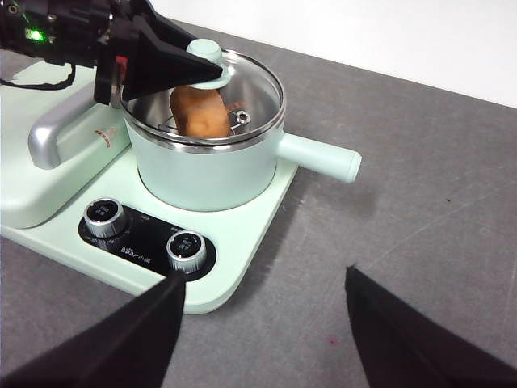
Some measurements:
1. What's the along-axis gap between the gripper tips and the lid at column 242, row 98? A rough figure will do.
Roughly 301 mm.
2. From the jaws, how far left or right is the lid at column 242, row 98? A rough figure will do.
Left by 24 mm.
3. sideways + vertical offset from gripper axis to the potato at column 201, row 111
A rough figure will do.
Left by 61 mm, up by 18 mm.
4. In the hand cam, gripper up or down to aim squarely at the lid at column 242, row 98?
Up.
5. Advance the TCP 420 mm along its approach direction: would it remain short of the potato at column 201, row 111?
No.
